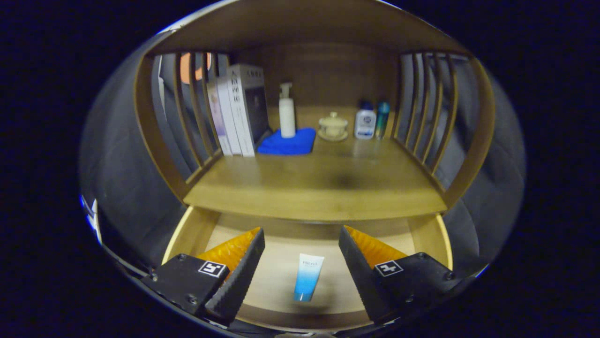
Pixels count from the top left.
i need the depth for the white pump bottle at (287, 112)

0.408 m

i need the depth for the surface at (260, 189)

0.253 m

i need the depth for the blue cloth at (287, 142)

0.380 m

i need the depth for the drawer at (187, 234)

0.203 m

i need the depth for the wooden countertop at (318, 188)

0.251 m

